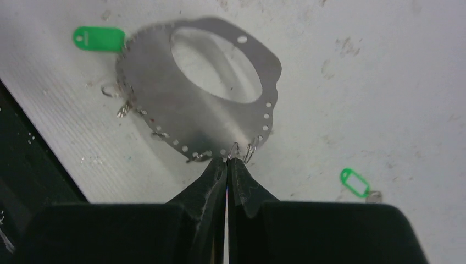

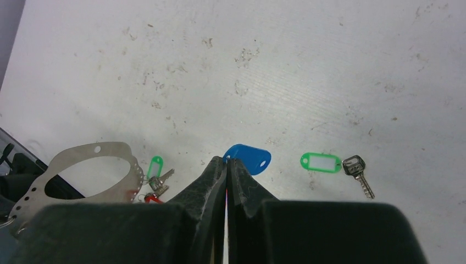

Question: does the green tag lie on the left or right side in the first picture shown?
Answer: Left.

